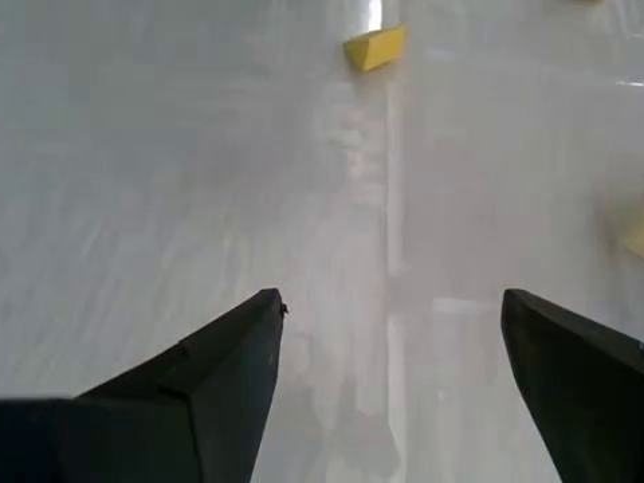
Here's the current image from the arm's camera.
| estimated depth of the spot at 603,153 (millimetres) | 299 |
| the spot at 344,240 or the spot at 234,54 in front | spot at 344,240 |
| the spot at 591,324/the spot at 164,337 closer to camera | spot at 591,324 |
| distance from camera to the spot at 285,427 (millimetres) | 220 |
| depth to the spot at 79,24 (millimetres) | 298 |
